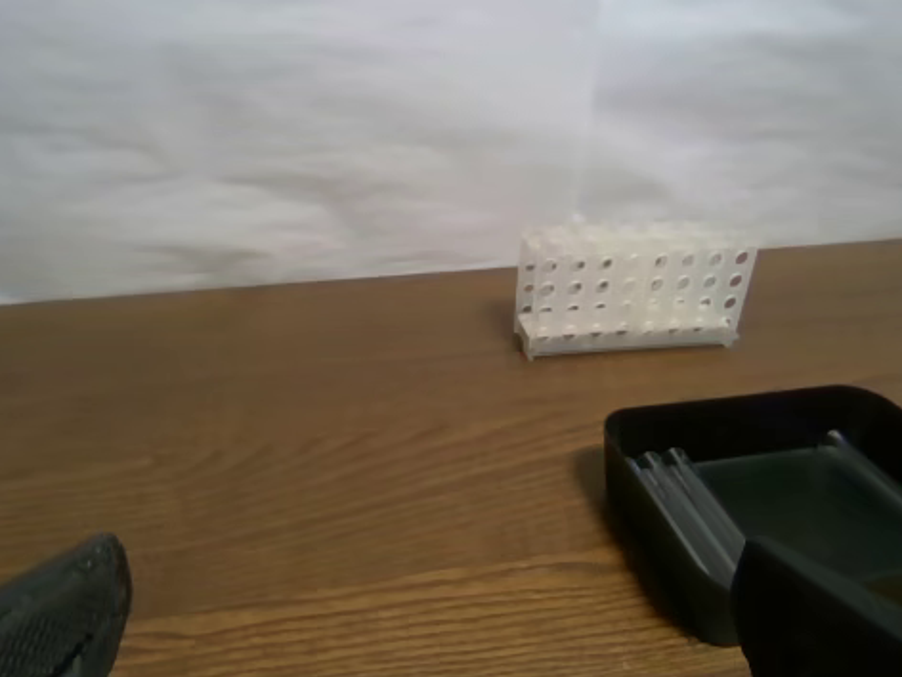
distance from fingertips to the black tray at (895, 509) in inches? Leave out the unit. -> 14
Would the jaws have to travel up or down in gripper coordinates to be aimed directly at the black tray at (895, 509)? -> down
